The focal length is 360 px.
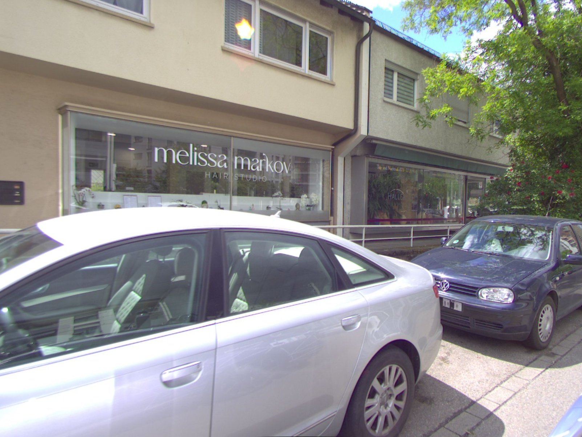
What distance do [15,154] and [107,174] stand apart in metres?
7.69

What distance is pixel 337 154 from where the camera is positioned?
10.9 metres

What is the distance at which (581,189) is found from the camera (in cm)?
908

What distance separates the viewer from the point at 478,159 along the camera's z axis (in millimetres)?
15251

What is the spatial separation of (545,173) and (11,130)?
1293cm

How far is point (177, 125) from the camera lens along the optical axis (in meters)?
7.59

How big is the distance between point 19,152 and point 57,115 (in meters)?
0.90

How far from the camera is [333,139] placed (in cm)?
1091

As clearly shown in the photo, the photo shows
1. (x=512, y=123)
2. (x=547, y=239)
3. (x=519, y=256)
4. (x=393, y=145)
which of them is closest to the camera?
(x=519, y=256)

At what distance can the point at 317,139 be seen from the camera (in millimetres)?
10536

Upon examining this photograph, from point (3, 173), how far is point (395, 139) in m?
9.88

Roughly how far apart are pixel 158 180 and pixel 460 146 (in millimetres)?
11790

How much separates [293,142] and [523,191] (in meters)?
6.78

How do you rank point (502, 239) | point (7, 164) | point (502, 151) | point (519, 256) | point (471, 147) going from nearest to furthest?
1. point (519, 256)
2. point (502, 239)
3. point (7, 164)
4. point (471, 147)
5. point (502, 151)

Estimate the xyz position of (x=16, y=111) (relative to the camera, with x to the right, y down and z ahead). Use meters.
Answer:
(-4.71, -1.77, 6.36)

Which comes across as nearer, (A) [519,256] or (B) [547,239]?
(A) [519,256]

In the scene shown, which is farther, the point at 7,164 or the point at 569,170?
the point at 569,170

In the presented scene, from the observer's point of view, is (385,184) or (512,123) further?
(385,184)

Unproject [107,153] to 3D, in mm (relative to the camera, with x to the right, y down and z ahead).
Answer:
(-6848, -2346, 13724)

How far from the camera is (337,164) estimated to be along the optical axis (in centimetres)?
1092

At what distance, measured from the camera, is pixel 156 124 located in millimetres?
7339

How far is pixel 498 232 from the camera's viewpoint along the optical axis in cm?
601

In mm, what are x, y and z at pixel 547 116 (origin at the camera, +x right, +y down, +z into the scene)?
(6659, -2538, 9098)
